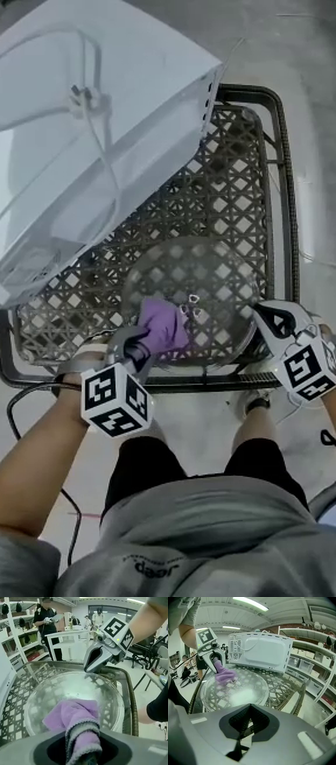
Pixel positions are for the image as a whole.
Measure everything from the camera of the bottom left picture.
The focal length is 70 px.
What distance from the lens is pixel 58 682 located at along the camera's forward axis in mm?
243

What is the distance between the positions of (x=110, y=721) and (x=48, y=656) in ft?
8.988

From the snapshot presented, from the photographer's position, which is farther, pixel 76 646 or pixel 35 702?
pixel 76 646

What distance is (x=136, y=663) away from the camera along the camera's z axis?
1.954m

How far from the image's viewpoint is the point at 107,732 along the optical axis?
0.233ft

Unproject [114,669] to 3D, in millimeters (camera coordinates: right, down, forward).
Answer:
(130, -49, 293)

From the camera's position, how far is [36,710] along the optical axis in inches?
6.21

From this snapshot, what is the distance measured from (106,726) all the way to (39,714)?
0.560 ft

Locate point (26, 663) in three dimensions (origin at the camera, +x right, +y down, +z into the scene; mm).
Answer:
(-406, -140, 419)

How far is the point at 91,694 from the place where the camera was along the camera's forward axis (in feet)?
0.703

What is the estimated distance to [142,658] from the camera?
78.14 inches

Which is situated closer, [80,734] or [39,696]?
[80,734]

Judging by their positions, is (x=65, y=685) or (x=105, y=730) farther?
(x=65, y=685)

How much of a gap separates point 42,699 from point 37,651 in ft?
8.248

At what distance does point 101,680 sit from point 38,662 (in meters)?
0.405

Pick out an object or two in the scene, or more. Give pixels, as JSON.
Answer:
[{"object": "purple cloth", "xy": [72, 716]}, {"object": "glass plate", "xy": [112, 699]}]

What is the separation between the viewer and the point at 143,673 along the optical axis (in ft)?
5.121

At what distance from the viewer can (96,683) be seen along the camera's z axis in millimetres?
238
